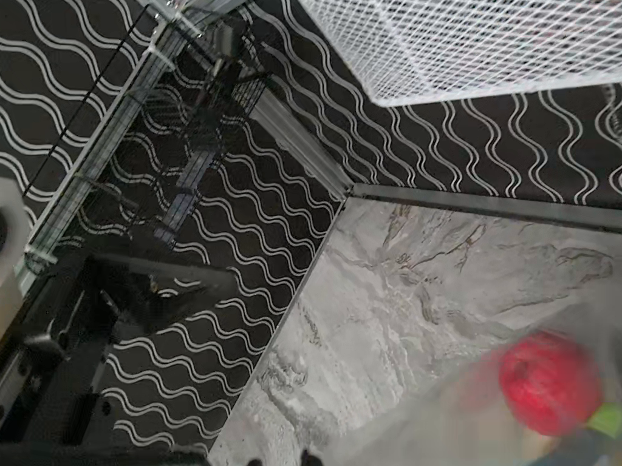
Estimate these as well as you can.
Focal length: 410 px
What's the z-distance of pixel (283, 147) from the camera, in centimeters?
74.2 centimeters
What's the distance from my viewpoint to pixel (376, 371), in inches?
21.6 inches
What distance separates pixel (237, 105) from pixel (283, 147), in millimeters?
111 millimeters
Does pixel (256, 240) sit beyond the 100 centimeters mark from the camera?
no
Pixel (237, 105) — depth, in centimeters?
67.6 centimeters
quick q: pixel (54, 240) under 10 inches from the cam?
no
